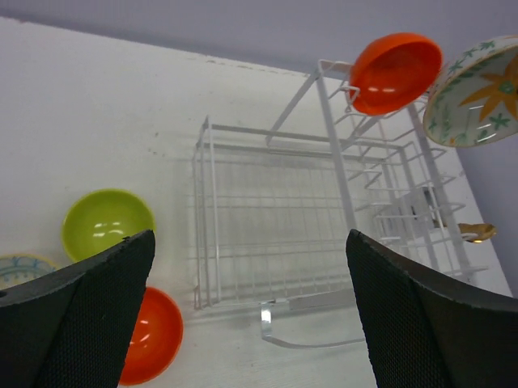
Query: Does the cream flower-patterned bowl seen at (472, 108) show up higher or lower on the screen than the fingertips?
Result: Higher.
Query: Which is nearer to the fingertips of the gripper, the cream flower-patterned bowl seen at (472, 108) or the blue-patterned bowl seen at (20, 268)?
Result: The cream flower-patterned bowl.
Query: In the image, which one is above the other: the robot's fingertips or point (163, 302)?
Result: The robot's fingertips.
